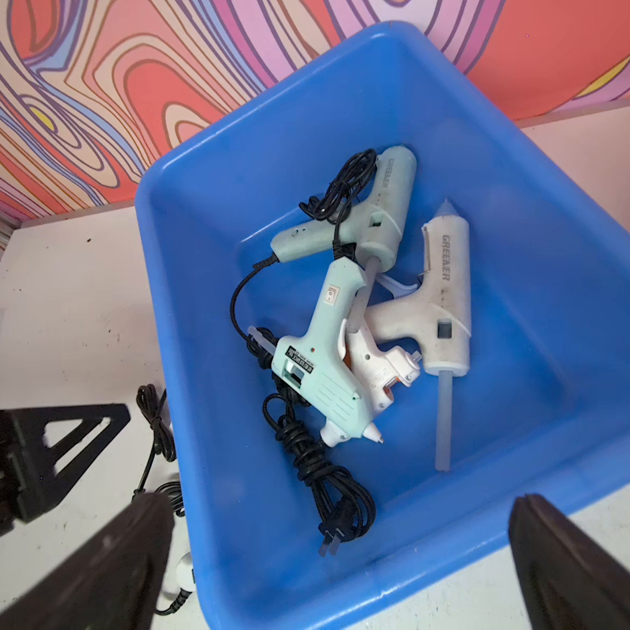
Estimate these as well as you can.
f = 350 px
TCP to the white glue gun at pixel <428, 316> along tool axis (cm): 21.6
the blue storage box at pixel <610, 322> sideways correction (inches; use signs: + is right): +6.6
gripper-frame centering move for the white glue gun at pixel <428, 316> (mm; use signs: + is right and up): +70, -53
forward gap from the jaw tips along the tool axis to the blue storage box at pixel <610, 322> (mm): 139
